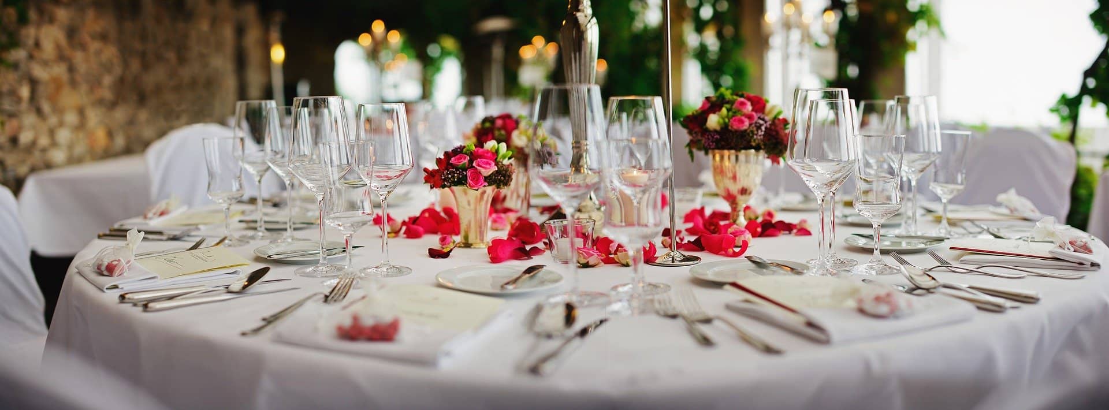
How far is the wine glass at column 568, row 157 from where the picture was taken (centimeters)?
Approximately 117.6 cm.

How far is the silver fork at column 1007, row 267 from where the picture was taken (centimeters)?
Approximately 128.9 cm.

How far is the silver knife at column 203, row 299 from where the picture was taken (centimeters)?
Approximately 117.8 cm.

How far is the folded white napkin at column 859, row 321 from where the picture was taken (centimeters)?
Approximately 103.1 cm.

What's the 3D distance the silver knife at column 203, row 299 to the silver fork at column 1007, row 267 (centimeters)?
Best guess: 94.6 cm.

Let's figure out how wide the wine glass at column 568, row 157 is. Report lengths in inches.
Just about 3.3 in.

